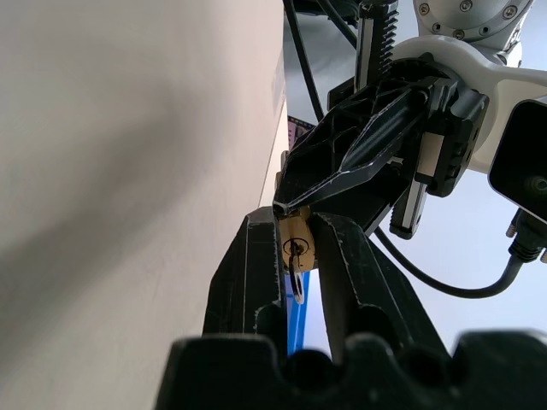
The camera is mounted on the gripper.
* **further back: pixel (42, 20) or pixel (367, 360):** Pixel (42, 20).
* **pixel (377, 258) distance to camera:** 7.4 cm.
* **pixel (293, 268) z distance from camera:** 9.6 cm.
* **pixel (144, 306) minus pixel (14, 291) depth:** 7.1 cm.
